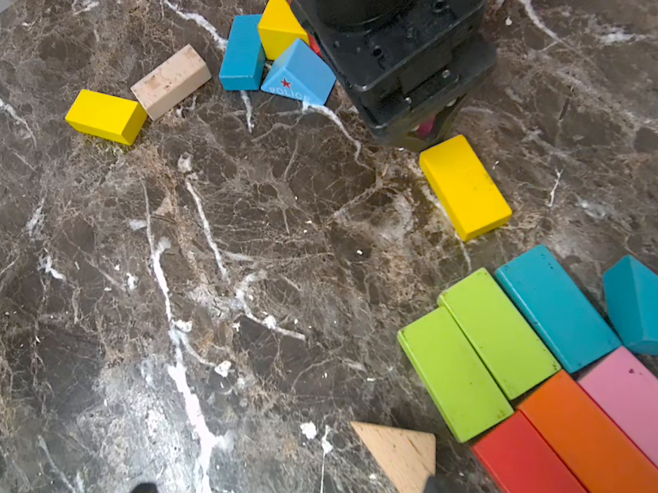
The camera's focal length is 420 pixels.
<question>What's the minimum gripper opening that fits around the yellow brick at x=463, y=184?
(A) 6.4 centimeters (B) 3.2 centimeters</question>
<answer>(B) 3.2 centimeters</answer>
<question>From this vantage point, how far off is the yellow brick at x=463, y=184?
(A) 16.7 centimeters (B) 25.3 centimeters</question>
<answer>(B) 25.3 centimeters</answer>
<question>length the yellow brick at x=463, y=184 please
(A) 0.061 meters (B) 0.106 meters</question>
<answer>(A) 0.061 meters</answer>
